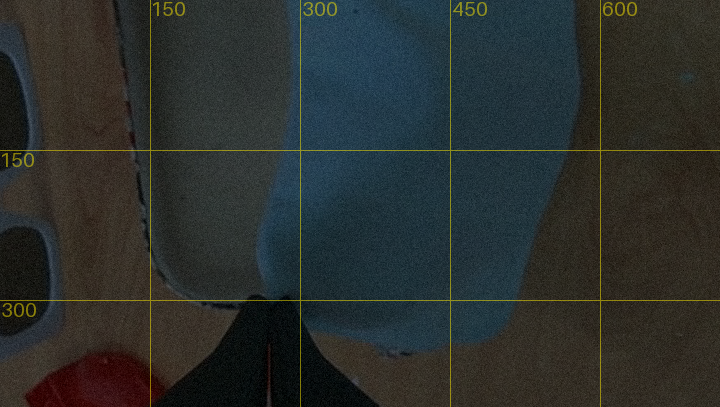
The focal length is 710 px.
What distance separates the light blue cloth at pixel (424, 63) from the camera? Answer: 0.137 meters
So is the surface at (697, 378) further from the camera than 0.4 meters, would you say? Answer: Nope
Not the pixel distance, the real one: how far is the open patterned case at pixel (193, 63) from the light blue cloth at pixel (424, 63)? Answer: 0.085 meters
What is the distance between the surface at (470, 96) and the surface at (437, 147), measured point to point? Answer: 0.012 meters
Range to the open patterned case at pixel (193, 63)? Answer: 0.197 meters
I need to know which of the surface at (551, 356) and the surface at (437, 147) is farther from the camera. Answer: The surface at (551, 356)
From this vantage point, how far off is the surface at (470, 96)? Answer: 0.143 meters
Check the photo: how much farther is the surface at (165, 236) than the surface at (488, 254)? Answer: 0.049 meters
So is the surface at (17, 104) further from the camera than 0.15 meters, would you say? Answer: Yep
